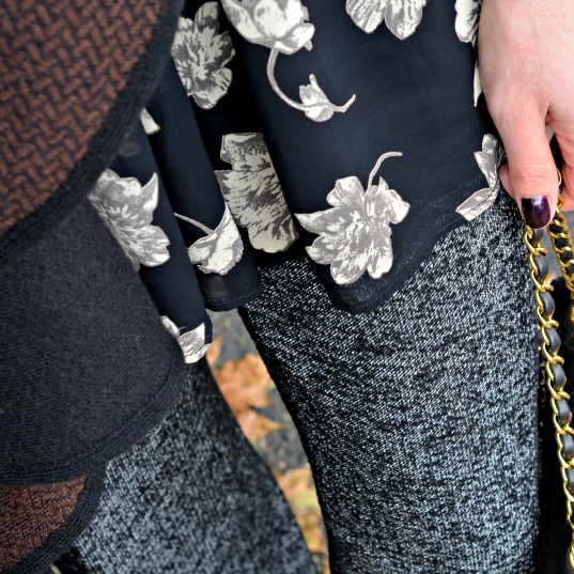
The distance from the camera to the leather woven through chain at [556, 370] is 803 mm.
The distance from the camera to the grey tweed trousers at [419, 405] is 758 mm.
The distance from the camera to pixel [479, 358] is 766 mm.
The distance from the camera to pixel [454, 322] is 745 mm.
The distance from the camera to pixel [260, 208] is 704 mm.
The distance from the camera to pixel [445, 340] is 746 mm.
